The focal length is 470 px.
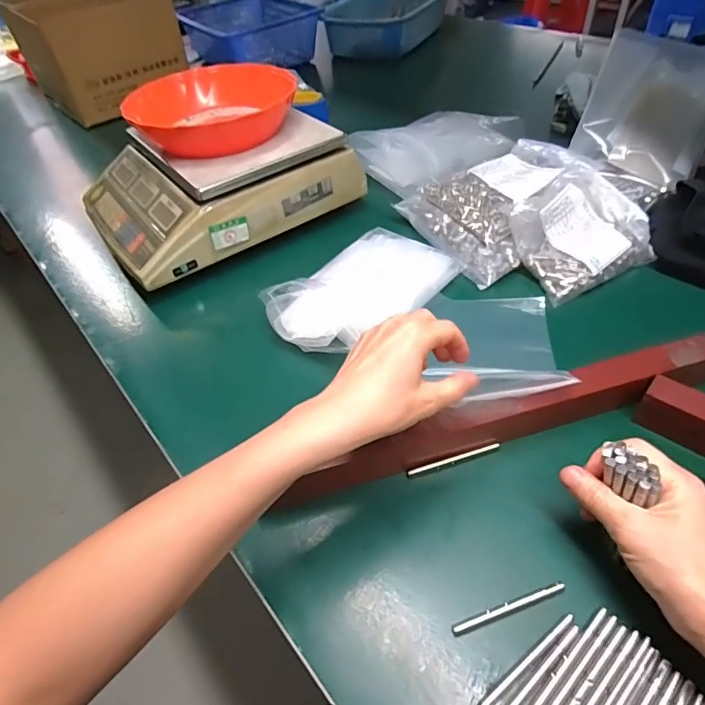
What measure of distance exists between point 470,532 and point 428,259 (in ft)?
0.979

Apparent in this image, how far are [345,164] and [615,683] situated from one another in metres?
0.571

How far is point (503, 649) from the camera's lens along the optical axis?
0.290m

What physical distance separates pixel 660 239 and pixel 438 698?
0.491m

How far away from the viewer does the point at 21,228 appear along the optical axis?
75.2cm

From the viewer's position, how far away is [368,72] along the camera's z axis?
1223 mm

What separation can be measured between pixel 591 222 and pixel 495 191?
114mm

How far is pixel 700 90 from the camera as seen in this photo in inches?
22.39

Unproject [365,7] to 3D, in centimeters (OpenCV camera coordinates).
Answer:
(3.4, -88.6, 121.6)

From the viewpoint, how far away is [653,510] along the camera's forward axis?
0.910ft

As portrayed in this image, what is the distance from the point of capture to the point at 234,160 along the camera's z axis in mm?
570

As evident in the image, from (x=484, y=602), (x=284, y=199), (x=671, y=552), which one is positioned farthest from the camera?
(x=284, y=199)

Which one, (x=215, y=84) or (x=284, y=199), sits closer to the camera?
(x=284, y=199)

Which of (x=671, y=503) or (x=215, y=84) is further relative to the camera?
(x=215, y=84)

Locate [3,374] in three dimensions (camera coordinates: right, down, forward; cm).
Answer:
(-143.4, 9.0, 194.8)

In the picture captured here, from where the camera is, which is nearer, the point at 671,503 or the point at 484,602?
the point at 671,503

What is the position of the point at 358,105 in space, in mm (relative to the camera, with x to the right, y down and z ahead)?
(16, -648, 1244)

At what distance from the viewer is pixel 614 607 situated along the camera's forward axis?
0.299 metres

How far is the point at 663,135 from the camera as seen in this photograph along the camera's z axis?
566mm

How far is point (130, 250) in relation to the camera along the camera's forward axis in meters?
0.566

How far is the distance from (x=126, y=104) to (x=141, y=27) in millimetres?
541

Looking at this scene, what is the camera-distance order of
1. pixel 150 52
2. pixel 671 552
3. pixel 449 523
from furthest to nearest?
pixel 150 52 > pixel 449 523 > pixel 671 552

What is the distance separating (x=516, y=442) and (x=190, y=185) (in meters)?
0.435
